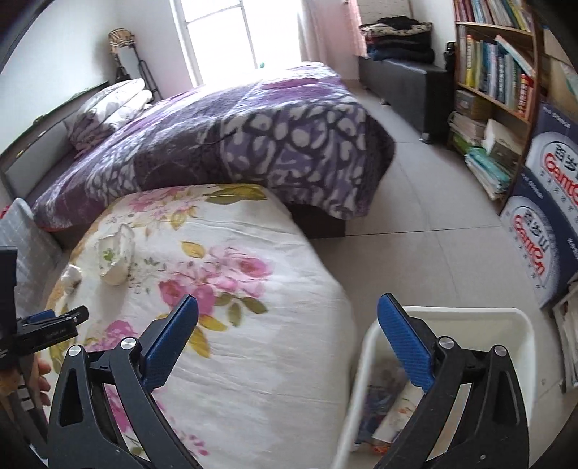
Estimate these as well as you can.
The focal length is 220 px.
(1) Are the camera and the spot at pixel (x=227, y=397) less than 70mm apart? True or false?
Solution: false
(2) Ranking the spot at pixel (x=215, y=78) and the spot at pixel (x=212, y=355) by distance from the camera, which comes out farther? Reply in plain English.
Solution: Out of the spot at pixel (x=215, y=78) and the spot at pixel (x=212, y=355), the one further from the camera is the spot at pixel (x=215, y=78).
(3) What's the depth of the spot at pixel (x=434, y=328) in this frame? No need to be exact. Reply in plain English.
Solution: From the viewpoint of this photo, the spot at pixel (x=434, y=328) is 181mm away.
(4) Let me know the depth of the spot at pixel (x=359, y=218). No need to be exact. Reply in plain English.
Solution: The spot at pixel (x=359, y=218) appears at a camera distance of 636mm.
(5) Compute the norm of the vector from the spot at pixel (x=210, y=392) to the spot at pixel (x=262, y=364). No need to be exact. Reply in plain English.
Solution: The segment joining the spot at pixel (x=210, y=392) and the spot at pixel (x=262, y=364) has a length of 61mm.
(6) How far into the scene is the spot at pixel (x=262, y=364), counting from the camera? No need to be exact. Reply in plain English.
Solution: The camera's distance to the spot at pixel (x=262, y=364) comes out to 178mm.
